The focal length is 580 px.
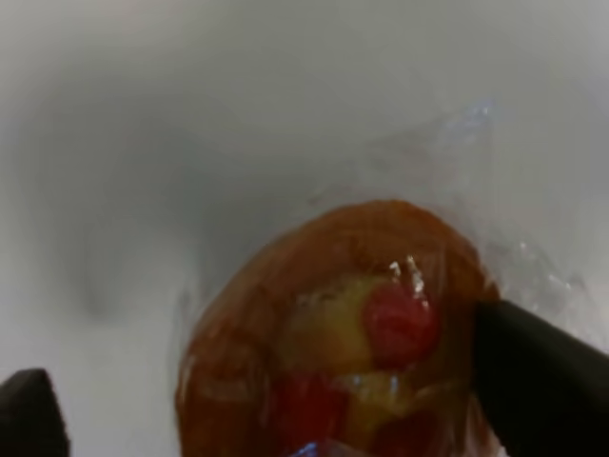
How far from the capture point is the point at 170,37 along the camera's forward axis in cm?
14.9

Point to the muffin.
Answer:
(334,324)

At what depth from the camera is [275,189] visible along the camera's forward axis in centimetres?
15.0

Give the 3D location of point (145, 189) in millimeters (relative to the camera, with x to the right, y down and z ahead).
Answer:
(-43, -10, 153)

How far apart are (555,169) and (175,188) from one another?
3.76 inches

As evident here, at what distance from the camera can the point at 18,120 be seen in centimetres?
15.5

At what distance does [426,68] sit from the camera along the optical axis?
14.4cm

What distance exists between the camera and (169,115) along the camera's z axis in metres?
0.151

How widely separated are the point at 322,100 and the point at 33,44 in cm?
7.7

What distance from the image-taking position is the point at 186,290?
15.5 cm

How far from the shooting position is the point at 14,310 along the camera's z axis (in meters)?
0.159

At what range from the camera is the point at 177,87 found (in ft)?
0.492

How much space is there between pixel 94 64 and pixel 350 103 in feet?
0.220

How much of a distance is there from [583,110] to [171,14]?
104mm

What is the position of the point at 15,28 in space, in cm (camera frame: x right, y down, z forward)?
(-7.6, -5.3, 15.3)
